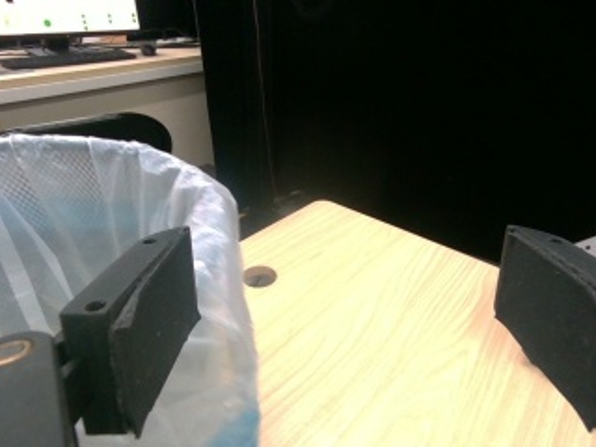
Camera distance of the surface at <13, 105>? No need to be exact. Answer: about 120 centimetres
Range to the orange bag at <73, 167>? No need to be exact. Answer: no orange bag in view
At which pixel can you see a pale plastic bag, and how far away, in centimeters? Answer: <27, 224>, 27 centimetres
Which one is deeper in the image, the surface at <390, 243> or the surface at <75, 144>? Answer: the surface at <390, 243>
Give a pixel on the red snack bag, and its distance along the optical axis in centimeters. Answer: can't see any red snack bag
